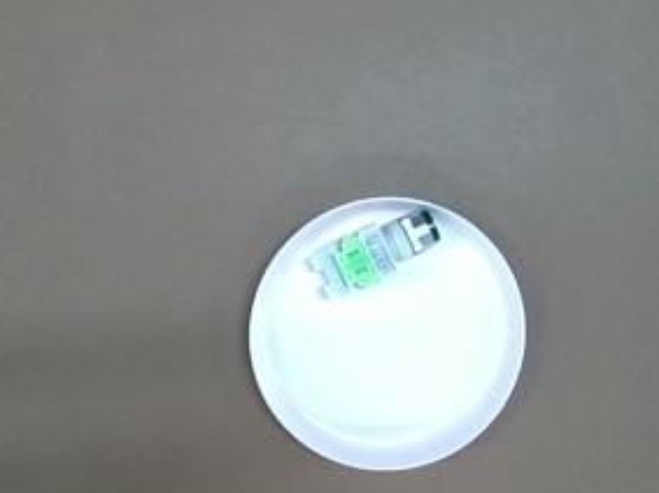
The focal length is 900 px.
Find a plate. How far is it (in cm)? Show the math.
Position in the image: (390, 375)
Opposite edges: (250, 333), (525, 333)
Size in the image = 525 − 250 = 275 px
Real size ≈ 18.5 cm
Depth = focal length × real size / size in the image = 900 × 18.5 / 275 = 60.5 cm
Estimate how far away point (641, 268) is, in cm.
61.4
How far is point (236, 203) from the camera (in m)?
0.60
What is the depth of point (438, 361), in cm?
61.7
